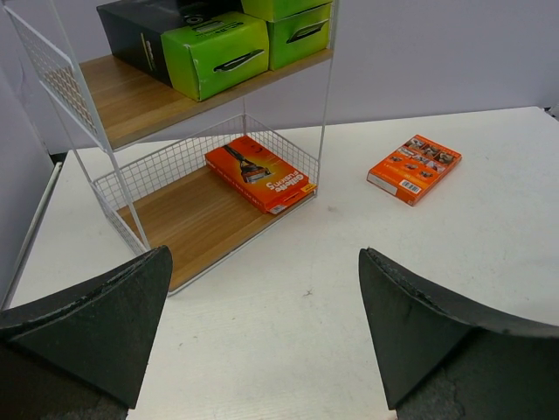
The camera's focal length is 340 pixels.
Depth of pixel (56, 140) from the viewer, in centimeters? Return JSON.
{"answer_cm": 67.2}

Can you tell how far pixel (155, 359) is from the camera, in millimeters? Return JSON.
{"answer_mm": 407}

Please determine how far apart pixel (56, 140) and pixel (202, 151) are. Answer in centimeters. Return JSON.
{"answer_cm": 29.0}

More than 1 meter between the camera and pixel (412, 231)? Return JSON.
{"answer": false}

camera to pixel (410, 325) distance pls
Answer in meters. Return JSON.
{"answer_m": 0.092}

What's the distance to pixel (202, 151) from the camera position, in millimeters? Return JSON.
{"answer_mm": 678}

